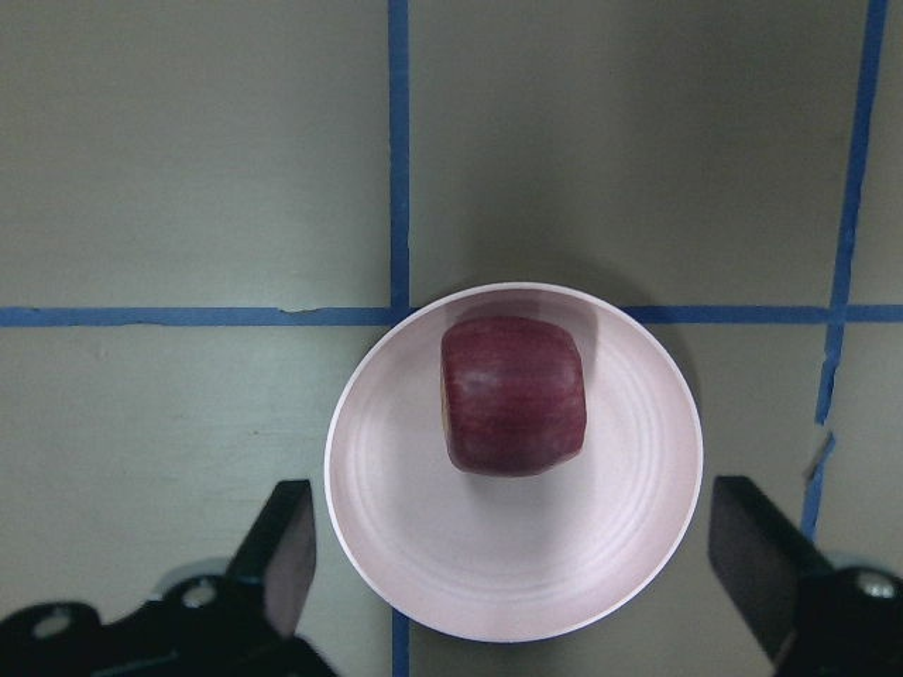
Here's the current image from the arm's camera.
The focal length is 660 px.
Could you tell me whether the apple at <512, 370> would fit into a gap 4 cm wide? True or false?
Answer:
false
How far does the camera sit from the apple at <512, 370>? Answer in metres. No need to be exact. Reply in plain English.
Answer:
Looking through the camera, the apple at <512, 370> is about 0.29 m away.
